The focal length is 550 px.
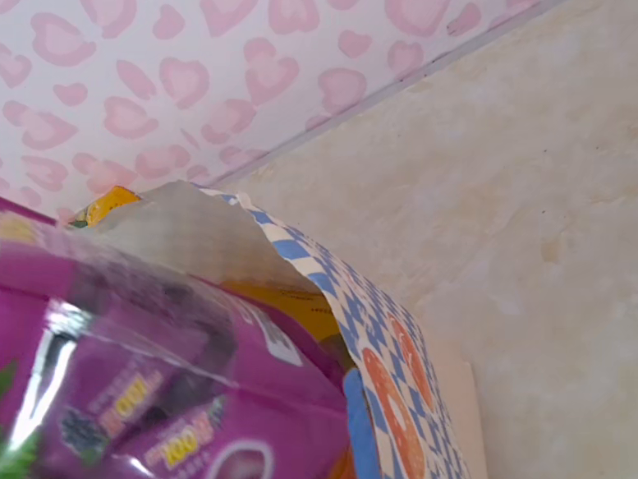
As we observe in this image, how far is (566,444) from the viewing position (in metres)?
0.380

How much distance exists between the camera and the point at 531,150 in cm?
50.4

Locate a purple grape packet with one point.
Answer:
(43,444)

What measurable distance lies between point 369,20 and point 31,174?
1.507 feet

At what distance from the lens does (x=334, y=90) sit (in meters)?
0.657

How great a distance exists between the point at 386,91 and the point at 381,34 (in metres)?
0.062

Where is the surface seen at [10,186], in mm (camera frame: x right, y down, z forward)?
(-413, -66, 701)

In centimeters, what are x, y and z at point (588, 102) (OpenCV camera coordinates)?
(23.0, -11.0, 50.1)

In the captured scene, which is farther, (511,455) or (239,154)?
(239,154)

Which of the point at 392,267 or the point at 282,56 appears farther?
the point at 282,56

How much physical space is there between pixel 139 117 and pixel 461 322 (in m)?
0.434

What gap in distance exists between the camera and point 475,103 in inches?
22.06

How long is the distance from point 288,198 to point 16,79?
1.082 ft

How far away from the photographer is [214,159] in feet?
2.337

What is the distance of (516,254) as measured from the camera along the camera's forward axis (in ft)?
1.522

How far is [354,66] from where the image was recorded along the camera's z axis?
0.638m

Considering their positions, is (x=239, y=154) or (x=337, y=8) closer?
(x=337, y=8)

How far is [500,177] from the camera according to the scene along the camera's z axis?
19.97 inches
